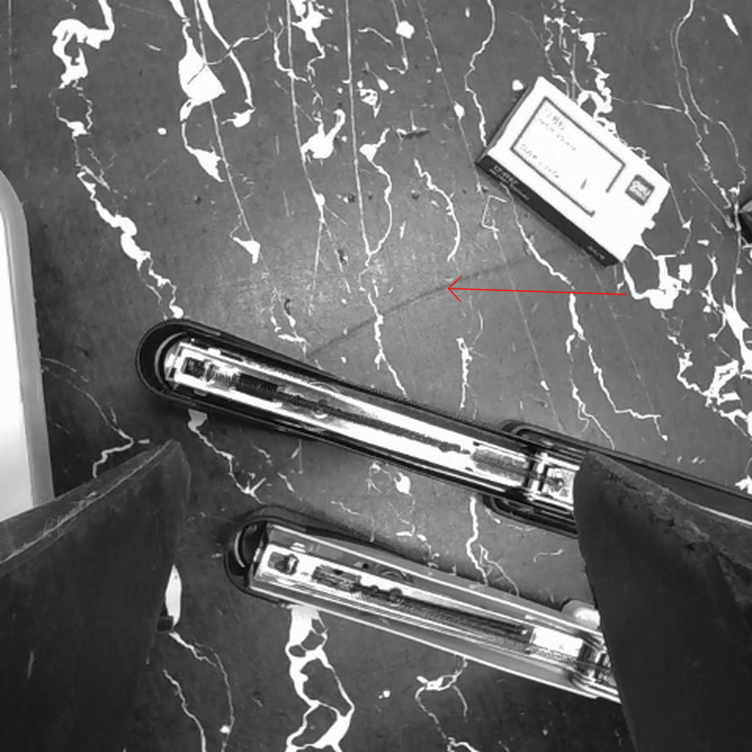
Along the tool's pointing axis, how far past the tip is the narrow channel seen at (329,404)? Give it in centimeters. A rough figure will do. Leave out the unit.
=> 6
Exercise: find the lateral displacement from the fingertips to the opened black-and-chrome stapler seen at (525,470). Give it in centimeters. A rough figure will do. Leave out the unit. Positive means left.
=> -5
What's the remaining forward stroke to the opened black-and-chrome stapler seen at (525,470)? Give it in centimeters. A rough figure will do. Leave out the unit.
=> 5
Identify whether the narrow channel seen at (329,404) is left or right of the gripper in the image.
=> left
